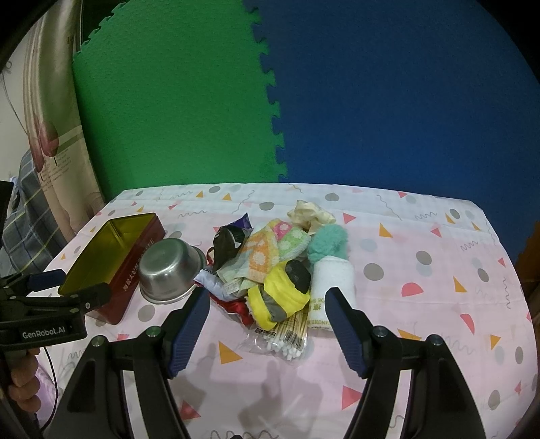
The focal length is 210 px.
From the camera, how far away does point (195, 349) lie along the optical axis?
21.4 centimetres

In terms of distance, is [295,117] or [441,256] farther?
[295,117]

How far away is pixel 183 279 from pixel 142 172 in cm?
52.4

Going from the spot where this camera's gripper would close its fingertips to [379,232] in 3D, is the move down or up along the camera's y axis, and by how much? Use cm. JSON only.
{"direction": "up", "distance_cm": 3.8}

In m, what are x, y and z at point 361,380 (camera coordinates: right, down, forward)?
(0.101, 0.156, 0.161)

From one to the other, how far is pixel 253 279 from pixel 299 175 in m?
0.34

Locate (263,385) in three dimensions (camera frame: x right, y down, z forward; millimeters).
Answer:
(-3, 160, 176)

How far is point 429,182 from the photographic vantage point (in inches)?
14.69

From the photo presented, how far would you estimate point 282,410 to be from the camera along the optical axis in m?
0.15

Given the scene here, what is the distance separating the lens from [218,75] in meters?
0.36

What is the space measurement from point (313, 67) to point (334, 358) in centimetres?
48.1

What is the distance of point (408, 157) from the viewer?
362 mm

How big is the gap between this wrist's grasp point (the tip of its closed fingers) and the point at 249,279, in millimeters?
86

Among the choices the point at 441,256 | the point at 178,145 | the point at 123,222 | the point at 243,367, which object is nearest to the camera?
the point at 243,367

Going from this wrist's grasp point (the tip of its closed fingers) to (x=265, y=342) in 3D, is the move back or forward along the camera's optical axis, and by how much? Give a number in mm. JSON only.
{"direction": "forward", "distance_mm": 67}

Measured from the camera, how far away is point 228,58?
0.33 metres

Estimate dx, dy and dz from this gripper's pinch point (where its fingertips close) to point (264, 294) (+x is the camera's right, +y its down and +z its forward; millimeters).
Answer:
(-2, 22, 62)

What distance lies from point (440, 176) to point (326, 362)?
0.48 m

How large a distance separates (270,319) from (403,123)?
1.462 ft

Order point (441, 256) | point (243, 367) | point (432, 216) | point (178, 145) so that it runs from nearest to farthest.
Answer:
point (243, 367) → point (441, 256) → point (432, 216) → point (178, 145)

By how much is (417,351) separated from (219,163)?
547 millimetres

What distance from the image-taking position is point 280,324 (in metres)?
0.20

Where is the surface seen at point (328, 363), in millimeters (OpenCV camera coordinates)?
(68, 141, 185)

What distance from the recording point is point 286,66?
31.9cm

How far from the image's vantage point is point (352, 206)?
38.6 cm

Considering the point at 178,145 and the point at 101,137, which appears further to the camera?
the point at 101,137
